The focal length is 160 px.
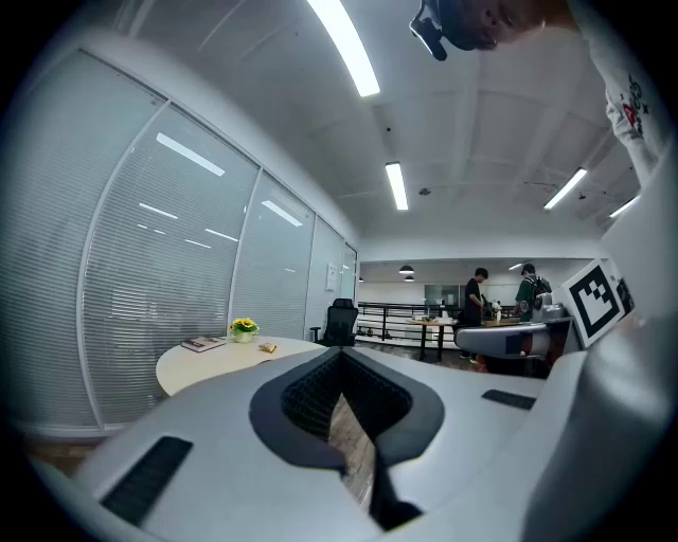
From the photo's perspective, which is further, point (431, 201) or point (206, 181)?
point (431, 201)

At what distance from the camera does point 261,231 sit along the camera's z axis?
1.483 meters

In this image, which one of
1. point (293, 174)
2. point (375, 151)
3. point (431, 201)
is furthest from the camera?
point (431, 201)

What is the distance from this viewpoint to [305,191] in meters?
2.127

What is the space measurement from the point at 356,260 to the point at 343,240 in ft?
2.806

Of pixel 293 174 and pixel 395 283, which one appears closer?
pixel 293 174

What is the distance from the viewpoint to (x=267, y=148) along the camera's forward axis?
1.470 metres

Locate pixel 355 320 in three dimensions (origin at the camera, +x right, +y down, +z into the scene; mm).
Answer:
(251, 760, 2374)

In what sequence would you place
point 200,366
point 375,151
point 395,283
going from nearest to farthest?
1. point 200,366
2. point 375,151
3. point 395,283

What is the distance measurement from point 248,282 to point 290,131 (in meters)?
2.081

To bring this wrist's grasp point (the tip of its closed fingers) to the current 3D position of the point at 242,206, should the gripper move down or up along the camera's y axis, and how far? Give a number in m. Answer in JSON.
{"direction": "up", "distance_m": 0.635}

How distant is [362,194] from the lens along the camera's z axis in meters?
3.318

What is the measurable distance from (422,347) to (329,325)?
1.776 metres

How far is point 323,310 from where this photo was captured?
2.535 meters

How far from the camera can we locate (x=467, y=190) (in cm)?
272.0

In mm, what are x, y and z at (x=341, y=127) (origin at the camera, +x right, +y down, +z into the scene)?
(41, -2181, 1963)

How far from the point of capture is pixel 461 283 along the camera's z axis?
160.89 inches

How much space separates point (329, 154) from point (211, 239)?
2.455 meters

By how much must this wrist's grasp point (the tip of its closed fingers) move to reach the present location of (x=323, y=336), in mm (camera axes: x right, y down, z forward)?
(-250, 988, 2314)

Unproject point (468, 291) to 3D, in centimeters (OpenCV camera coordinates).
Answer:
(241.8, 39.6, 250.2)

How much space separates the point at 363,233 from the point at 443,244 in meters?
1.971

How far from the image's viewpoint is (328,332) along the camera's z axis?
238.9cm

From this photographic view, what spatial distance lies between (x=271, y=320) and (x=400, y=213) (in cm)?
380.2

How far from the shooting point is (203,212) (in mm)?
977

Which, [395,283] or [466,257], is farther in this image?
[395,283]

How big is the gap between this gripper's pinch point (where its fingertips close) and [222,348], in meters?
1.046

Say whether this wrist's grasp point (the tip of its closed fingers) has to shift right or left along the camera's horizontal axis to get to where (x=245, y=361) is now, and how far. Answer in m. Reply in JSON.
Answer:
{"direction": "left", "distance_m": 0.482}
